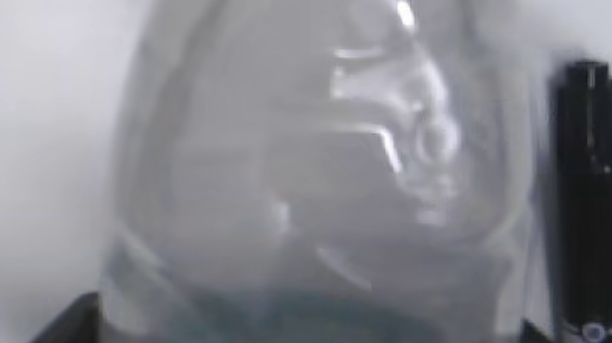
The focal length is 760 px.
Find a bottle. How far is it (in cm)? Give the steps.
Location: (314, 273)
Edges: (117, 173), (532, 173)
Span in the image = 532 − 117 = 415 px
Physical span ≈ 7.8 cm
Depth = focal length × physical span / span in the image = 760 × 7.8 / 415 = 14.3 cm
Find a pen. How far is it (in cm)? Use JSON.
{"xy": [591, 103], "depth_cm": 13.5}
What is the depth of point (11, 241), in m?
0.15
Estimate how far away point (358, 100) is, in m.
0.14
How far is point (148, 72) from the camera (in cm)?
13.8
